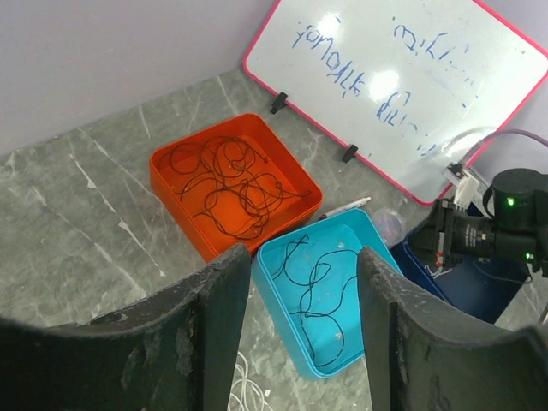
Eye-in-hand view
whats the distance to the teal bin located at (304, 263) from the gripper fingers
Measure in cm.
40.4

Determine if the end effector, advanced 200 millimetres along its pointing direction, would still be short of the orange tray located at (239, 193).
yes

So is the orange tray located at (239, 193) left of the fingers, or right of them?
left

